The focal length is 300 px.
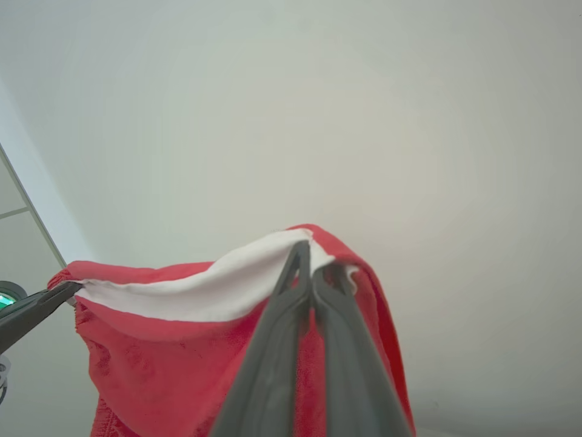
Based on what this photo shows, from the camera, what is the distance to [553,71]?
262 mm

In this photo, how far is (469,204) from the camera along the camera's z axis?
0.35 m

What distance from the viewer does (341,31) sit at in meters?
0.37

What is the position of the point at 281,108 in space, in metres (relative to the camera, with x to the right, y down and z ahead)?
(-0.012, -0.164, 0.461)

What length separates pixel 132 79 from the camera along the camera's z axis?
589 mm

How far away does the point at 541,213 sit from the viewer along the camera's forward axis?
0.990 feet

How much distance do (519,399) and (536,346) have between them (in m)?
0.09

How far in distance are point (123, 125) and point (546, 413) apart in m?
0.82

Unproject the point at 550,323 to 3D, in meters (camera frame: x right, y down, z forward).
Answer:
(0.317, 0.128, 0.317)

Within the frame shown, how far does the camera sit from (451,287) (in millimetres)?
384

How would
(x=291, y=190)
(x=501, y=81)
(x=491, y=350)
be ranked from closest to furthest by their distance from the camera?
(x=501, y=81) < (x=491, y=350) < (x=291, y=190)

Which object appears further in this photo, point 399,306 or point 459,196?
point 399,306

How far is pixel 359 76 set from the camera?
37.8 centimetres

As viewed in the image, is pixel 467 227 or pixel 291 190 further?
pixel 291 190

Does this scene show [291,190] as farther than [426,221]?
Yes

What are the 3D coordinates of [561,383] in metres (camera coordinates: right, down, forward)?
(0.345, 0.211, 0.320)

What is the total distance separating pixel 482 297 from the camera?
0.36m

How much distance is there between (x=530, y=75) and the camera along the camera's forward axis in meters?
0.27

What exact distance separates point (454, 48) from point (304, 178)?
0.842 feet

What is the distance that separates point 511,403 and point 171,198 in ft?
2.33

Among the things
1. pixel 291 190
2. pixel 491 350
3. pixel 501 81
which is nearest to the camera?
pixel 501 81

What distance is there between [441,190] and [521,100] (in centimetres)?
12.4

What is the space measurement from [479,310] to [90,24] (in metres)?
0.77
